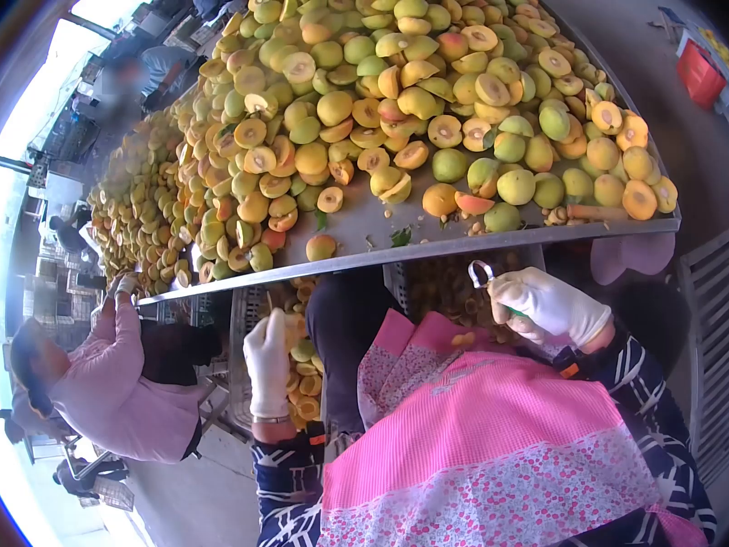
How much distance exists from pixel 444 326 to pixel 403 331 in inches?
3.56

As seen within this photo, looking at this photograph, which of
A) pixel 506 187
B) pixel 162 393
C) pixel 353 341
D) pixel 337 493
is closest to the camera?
pixel 337 493

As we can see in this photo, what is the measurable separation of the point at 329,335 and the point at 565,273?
2.217 feet

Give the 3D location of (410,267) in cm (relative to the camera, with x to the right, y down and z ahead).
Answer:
(13.0, -1.6, 78.5)

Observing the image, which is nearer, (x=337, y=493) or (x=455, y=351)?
(x=337, y=493)

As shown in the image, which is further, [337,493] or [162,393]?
[162,393]

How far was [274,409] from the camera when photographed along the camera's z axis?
348 millimetres

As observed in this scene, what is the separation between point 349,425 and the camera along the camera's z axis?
44.6 cm

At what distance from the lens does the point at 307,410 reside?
706 mm

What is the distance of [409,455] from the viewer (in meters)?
0.20

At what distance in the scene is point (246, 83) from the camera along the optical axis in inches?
16.77

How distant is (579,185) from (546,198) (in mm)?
70

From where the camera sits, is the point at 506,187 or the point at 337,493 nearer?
the point at 337,493

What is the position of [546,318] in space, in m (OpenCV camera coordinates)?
(0.191, 0.045, 0.247)

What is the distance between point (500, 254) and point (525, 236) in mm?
336

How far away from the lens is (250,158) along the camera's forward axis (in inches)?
18.24

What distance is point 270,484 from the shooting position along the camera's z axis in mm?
303

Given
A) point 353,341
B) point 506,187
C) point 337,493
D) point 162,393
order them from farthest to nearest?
point 162,393, point 353,341, point 506,187, point 337,493

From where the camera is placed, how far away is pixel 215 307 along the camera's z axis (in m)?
1.00

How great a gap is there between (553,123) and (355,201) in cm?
39.9

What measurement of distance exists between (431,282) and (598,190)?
1.583ft

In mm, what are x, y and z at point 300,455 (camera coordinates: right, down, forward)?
(-98, 267, 343)

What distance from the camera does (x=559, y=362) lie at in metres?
0.29
